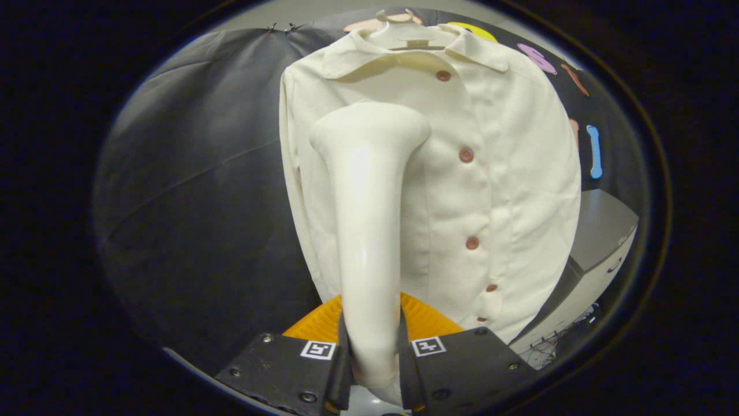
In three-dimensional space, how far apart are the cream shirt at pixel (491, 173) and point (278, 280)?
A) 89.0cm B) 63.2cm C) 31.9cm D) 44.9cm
D
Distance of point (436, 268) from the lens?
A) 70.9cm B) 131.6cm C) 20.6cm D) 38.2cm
C
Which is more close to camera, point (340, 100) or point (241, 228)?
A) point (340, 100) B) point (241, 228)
A
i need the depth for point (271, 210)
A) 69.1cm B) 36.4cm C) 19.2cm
B
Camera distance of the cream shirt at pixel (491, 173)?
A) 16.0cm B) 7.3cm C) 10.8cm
A
